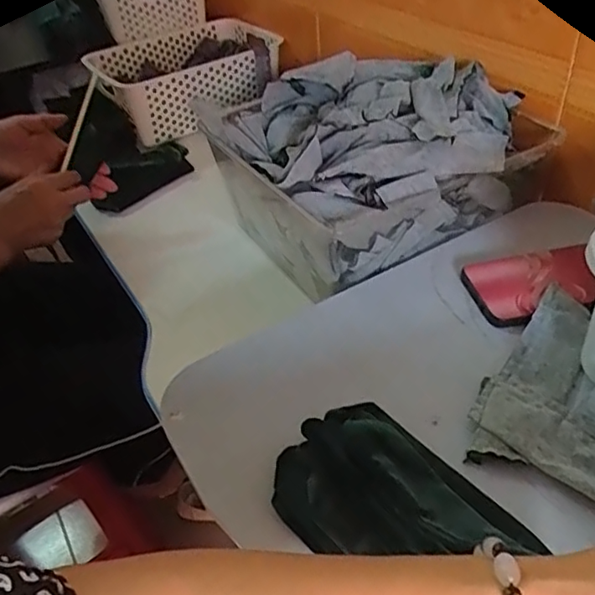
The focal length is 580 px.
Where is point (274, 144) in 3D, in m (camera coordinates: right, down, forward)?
(-0.027, -0.176, 0.664)

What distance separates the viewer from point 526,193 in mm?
637

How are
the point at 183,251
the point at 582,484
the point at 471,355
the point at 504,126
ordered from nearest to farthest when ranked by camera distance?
1. the point at 582,484
2. the point at 471,355
3. the point at 504,126
4. the point at 183,251

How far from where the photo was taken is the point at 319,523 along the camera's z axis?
36.3 cm

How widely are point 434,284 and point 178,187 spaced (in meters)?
0.457

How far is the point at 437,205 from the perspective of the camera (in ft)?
1.799

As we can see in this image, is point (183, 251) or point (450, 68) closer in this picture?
point (450, 68)

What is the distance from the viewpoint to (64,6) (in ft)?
3.375

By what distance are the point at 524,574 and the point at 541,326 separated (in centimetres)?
28.0

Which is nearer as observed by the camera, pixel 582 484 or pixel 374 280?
pixel 582 484

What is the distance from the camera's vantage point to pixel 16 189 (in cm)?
64.0

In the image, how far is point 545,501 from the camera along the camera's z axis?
15.33 inches

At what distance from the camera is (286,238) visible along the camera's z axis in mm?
609

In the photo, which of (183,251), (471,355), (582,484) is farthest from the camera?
(183,251)

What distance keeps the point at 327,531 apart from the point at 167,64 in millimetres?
840

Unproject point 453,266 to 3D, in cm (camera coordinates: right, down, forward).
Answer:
(15.1, -3.0, 55.6)

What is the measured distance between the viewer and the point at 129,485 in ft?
3.256

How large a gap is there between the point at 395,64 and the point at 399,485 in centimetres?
53.8

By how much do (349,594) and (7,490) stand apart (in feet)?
1.889

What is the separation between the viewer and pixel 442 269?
553 millimetres

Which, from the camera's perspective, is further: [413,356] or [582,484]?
[413,356]

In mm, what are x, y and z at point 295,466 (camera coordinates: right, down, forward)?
(-1, 116, 396)

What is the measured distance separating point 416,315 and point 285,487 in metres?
0.211
